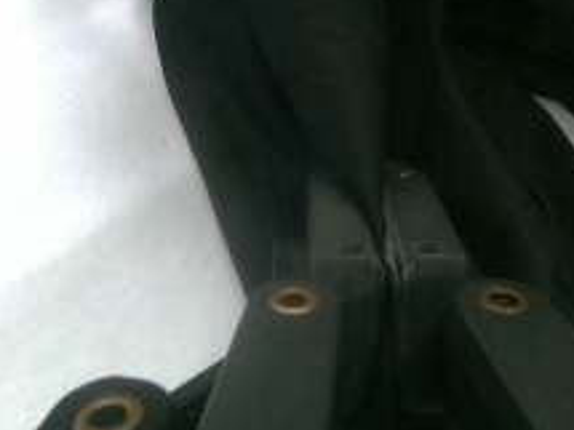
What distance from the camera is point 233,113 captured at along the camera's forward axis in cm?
12.0

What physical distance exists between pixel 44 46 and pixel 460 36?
11.8 centimetres

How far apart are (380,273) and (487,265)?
56 millimetres

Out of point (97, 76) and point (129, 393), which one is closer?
point (129, 393)

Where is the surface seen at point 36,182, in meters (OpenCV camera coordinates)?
(-0.051, -0.007, 0.119)

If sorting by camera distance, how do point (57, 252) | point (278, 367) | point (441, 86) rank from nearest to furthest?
point (278, 367), point (57, 252), point (441, 86)

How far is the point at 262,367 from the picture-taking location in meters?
0.061

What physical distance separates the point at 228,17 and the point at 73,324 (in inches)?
3.05

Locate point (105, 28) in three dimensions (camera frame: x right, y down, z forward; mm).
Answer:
(-44, -46, 139)

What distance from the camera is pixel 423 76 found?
0.513ft

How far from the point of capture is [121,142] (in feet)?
0.421

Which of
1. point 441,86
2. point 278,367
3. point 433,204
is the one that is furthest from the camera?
point 441,86

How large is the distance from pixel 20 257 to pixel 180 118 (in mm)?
42

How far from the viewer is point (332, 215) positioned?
8.9cm

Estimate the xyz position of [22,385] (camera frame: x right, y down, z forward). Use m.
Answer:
(-0.046, 0.030, 0.104)

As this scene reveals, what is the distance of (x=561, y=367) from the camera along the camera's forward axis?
0.060 m

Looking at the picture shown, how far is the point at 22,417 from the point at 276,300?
0.190 ft

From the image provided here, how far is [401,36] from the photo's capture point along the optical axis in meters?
0.164

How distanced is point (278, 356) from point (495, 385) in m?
0.022

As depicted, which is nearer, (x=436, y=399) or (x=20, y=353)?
(x=436, y=399)

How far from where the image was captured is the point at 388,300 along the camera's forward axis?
0.272 ft

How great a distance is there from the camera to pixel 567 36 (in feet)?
0.596

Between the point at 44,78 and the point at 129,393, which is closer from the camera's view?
the point at 129,393
